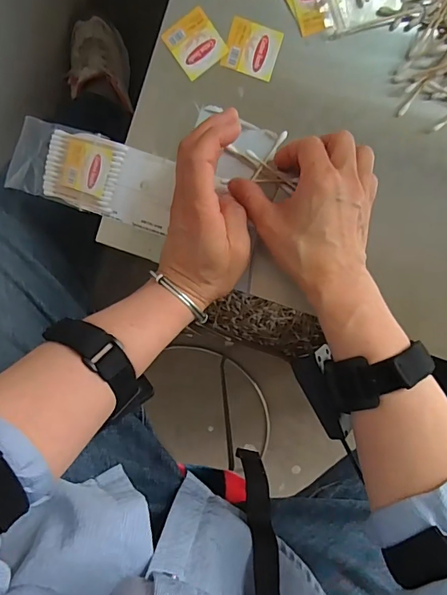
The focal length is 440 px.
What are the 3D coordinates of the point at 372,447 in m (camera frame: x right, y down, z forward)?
(0.100, 0.101, 0.298)

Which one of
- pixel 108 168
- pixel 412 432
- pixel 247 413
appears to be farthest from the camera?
pixel 247 413

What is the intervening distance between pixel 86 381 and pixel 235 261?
0.137m

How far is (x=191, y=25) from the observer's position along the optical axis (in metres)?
0.364

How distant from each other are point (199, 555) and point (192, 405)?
55.1 centimetres

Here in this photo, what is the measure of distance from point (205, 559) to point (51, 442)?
16.4cm

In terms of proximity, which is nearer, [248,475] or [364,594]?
[364,594]

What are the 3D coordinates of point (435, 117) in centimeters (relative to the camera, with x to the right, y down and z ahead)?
(18.0, -15.4, 37.9)

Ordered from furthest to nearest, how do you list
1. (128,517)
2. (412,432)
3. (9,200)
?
(9,200) > (128,517) > (412,432)

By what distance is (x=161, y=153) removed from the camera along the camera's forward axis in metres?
0.379

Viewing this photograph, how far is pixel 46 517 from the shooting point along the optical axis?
343 mm

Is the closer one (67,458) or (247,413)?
(67,458)

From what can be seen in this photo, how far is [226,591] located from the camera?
13.13 inches

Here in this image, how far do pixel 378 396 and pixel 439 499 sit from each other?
6.8cm

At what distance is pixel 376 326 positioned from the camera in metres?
0.307

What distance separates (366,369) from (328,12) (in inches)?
11.37

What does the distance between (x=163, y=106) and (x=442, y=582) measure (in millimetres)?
388

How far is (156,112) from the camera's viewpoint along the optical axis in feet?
1.229

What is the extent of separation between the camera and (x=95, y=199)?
1.257ft

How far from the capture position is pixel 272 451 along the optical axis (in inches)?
35.49

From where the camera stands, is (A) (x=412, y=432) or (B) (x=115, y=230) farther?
(B) (x=115, y=230)

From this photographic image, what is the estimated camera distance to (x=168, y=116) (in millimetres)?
376

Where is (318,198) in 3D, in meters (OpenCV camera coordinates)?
(0.067, -0.070, 0.314)
